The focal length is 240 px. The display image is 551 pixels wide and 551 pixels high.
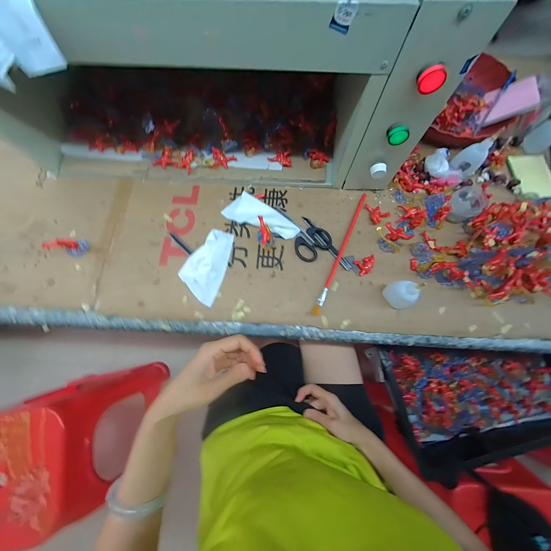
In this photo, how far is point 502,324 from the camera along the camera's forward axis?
416 mm

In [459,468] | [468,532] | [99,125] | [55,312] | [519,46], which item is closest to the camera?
[468,532]

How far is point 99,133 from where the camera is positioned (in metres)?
0.478

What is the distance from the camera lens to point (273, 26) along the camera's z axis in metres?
0.244

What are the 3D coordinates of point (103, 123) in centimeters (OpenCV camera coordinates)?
(-34.0, -30.1, 47.6)

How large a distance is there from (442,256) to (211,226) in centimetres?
42.4

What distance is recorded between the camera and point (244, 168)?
1.579 feet

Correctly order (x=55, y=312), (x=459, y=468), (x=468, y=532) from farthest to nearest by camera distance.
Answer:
(x=459, y=468), (x=55, y=312), (x=468, y=532)

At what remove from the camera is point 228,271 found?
17.20 inches

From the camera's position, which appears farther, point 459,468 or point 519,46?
point 519,46

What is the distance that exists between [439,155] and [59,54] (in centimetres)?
56.6

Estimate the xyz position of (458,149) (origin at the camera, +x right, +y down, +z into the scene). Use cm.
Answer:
(35.9, -24.7, 47.3)

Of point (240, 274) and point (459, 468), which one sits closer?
point (240, 274)

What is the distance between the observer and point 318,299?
0.410 metres

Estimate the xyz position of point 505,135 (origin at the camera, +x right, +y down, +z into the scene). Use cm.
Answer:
(49.0, -29.7, 51.3)

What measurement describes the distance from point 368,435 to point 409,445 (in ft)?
0.755

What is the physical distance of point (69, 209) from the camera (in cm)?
47.9

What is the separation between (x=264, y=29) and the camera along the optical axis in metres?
0.246

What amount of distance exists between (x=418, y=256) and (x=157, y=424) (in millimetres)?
469

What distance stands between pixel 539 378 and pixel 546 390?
4.6cm

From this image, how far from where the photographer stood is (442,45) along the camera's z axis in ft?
0.823

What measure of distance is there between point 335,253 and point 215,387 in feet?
0.965
